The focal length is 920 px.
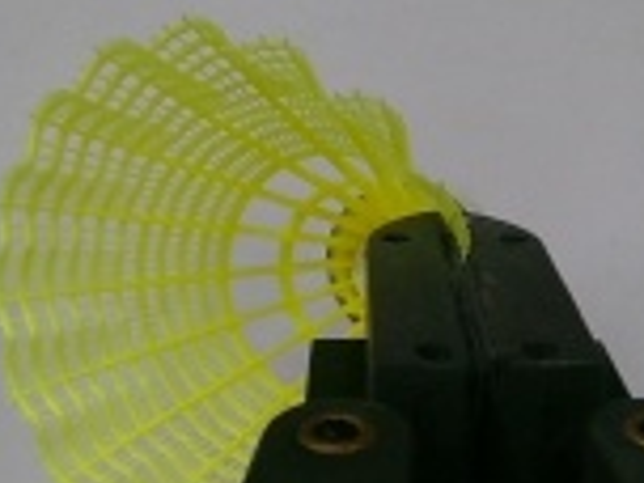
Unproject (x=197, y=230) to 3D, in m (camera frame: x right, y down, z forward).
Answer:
(-0.020, -0.002, 0.154)

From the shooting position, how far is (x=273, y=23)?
29.6 cm

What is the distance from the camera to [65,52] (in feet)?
1.01

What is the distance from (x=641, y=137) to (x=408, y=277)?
0.527ft

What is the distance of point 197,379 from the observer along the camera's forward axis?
5.93 inches

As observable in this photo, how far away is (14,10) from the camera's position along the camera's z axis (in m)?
0.33

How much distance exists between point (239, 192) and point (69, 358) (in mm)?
38

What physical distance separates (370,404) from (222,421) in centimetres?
7.9

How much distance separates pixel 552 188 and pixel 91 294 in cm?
13.4

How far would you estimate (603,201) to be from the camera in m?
0.23

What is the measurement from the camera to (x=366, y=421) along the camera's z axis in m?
0.07

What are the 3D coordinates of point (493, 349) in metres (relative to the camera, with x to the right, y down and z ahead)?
(0.016, 0.010, 0.085)

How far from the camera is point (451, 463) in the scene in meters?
0.08

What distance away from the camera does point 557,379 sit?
81 mm

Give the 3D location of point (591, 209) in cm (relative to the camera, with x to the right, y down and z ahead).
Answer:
(6.9, -0.8, 23.1)

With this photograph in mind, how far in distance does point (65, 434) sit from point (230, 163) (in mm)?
51

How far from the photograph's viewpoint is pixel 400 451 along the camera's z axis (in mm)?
71
